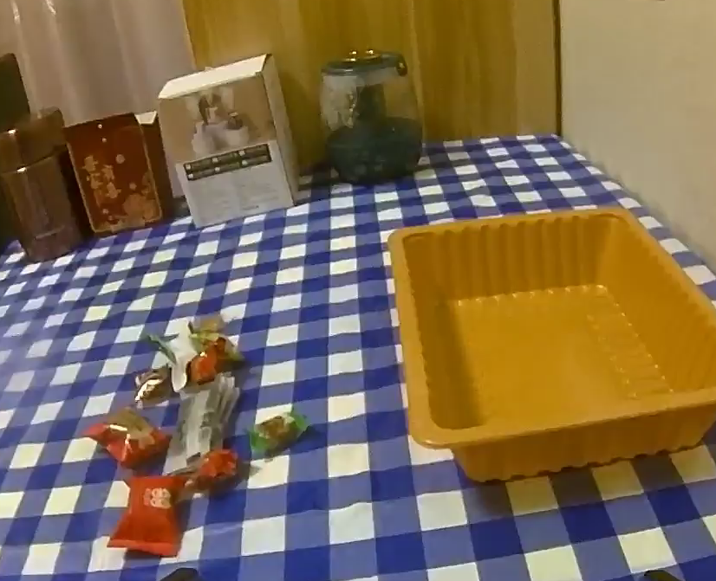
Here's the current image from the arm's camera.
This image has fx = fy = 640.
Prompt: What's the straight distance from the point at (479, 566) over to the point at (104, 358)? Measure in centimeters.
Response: About 41.6 centimeters

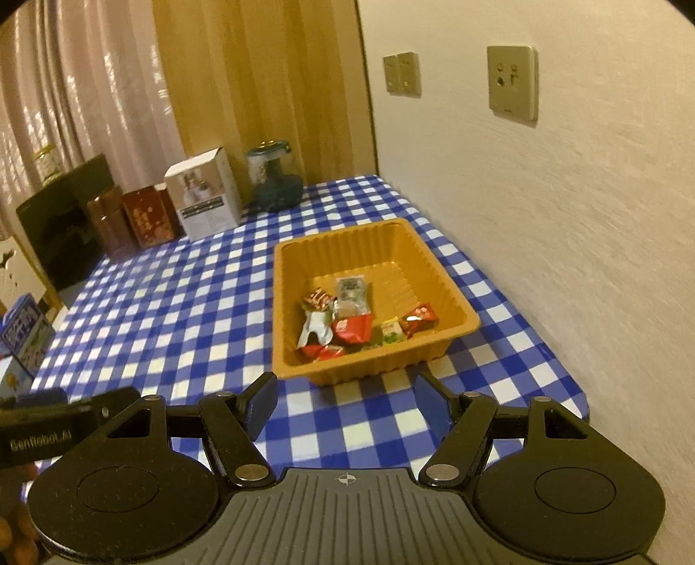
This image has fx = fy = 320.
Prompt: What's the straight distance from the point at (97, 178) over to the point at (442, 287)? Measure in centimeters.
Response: About 116.7 centimeters

